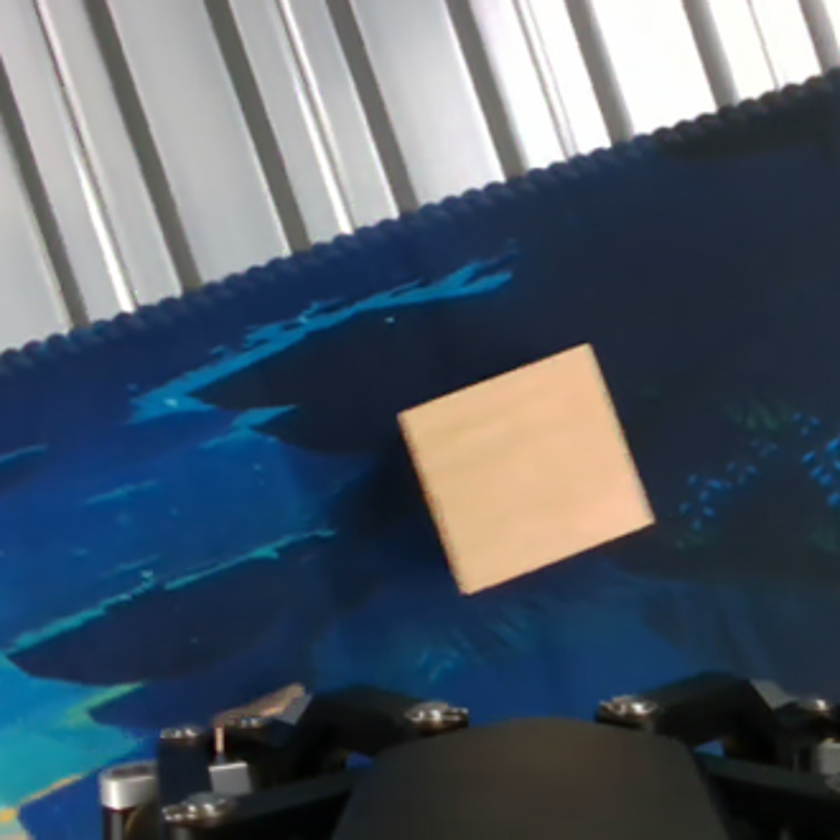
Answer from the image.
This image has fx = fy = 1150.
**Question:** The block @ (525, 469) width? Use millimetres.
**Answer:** Best guess: 63 millimetres.

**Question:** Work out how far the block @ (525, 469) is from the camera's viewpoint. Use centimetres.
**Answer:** Estimated at 34.8 centimetres.

